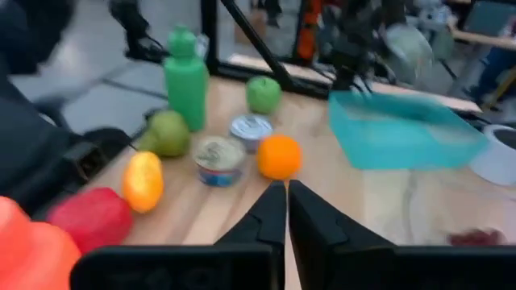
**If the gripper were directly over the orange bottle at (40,254) but should be over the green bottle at (187,76), which way should it shift to correct the error, left or right?**
right

**Moving the center of a region of interest from the orange bottle at (40,254) over to the green bottle at (187,76), is the horizontal move to the right or left?**
right

